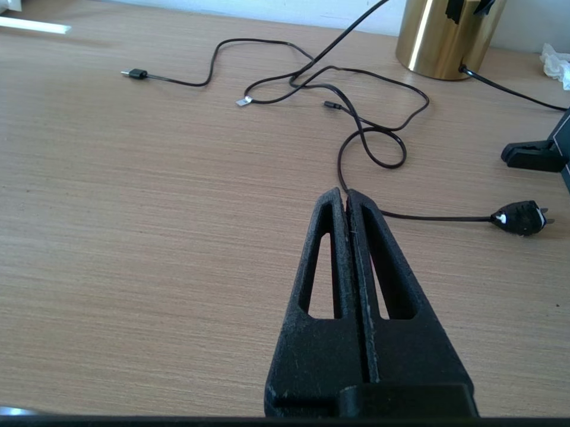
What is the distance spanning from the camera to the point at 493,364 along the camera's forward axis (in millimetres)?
259

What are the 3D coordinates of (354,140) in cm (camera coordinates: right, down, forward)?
(7.4, -7.8, 40.9)

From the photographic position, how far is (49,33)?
540mm

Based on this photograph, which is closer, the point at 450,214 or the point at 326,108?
the point at 450,214

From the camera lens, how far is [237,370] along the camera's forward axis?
0.257m

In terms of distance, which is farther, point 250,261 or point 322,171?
point 322,171

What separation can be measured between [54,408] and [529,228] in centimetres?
37.7

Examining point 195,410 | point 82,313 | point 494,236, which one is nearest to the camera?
point 195,410

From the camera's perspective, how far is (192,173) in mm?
374

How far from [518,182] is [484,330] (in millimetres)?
177

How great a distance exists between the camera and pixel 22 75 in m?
0.475

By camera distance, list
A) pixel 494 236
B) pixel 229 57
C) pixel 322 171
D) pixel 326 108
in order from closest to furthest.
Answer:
pixel 494 236
pixel 322 171
pixel 326 108
pixel 229 57

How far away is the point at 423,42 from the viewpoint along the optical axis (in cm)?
47.0

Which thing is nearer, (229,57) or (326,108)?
(326,108)

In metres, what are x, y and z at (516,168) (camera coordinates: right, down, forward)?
(0.242, -0.048, 0.387)

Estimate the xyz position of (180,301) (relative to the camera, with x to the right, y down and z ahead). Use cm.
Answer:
(-7.7, 6.5, 28.9)

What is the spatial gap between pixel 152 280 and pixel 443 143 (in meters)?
0.319

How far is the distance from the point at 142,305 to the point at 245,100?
0.261m

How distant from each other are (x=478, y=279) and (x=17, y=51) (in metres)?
0.595

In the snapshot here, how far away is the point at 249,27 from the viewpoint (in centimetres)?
56.9

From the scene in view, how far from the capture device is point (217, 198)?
1.160ft

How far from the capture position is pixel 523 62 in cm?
52.0

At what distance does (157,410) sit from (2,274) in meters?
0.167
